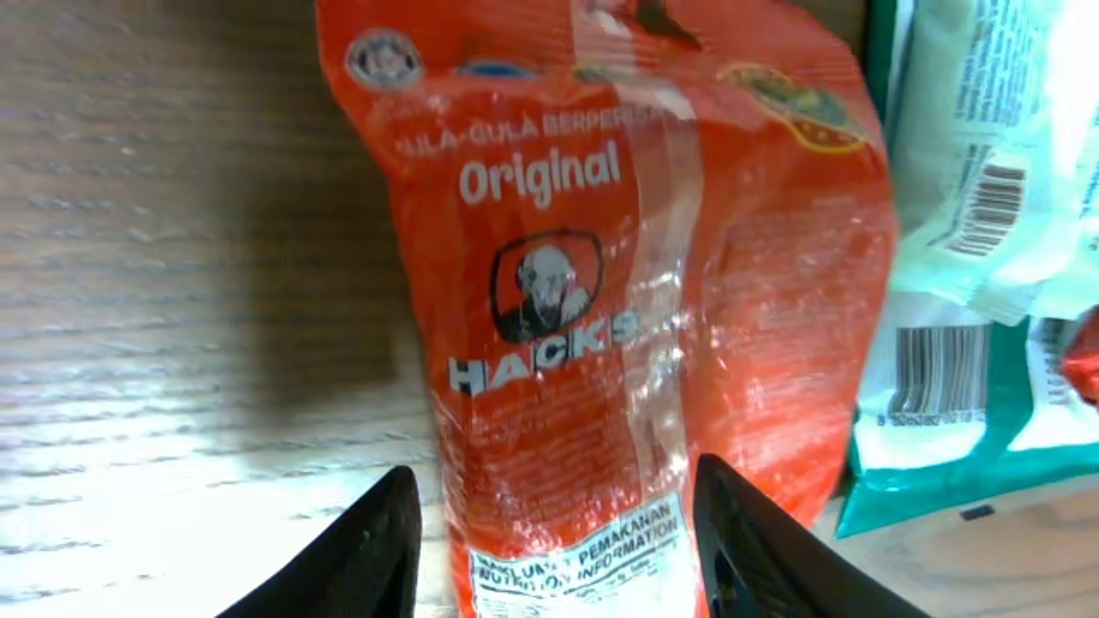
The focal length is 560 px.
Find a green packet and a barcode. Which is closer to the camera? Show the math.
Green packet: pixel (974, 423), depth ≈ 17.5 cm
Barcode: pixel (993, 206), depth ≈ 13.6 cm
Comparison: 13.6 < 17.5
Closer: barcode
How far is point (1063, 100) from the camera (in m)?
0.137
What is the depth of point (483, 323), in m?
0.084
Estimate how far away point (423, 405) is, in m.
0.122
